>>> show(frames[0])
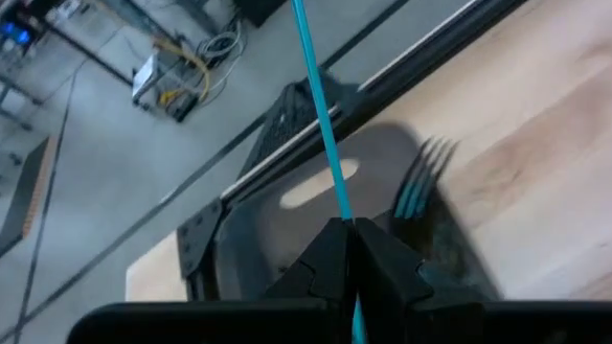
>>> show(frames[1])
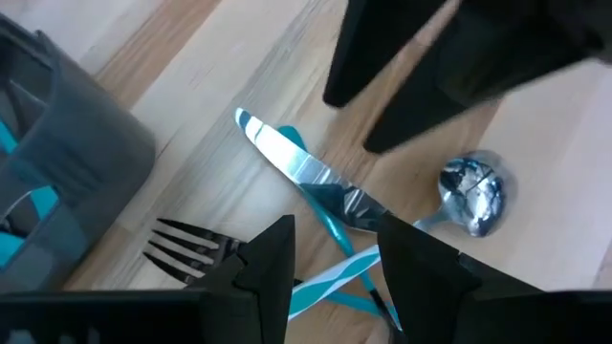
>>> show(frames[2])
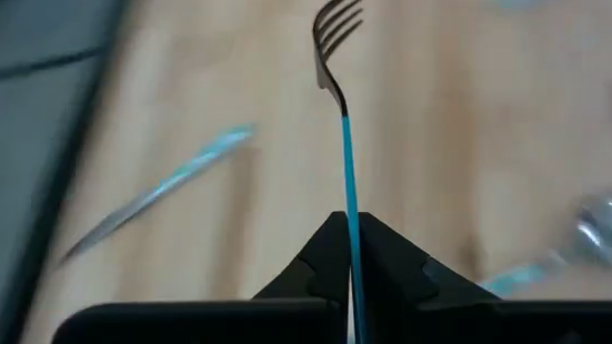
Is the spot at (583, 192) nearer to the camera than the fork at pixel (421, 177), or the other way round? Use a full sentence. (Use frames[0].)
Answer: In the comparison between the fork at pixel (421, 177) and the spot at (583, 192), the closer to the camera is the spot at (583, 192).
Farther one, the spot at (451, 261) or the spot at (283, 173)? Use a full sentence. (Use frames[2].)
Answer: Between the spot at (451, 261) and the spot at (283, 173), the one lying at greater depth is the spot at (283, 173).
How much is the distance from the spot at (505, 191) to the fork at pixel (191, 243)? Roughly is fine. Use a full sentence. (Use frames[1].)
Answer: As the crow flies, the spot at (505, 191) to the fork at pixel (191, 243) is 7 in.
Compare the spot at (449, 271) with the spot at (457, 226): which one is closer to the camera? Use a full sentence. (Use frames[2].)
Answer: In the depth comparison of the spot at (449, 271) and the spot at (457, 226), the closer one is the spot at (449, 271).
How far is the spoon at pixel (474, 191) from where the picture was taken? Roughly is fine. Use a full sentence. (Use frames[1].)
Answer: The distance between the lens and the spoon at pixel (474, 191) is 6 in.
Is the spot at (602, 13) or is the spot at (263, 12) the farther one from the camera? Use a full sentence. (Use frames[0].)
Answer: Ranking the spot at (602, 13) and the spot at (263, 12) by depth, the farther comes out as the spot at (263, 12).
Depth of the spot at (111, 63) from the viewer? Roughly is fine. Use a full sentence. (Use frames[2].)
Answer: The picture puts the spot at (111, 63) at a depth of 18 in.
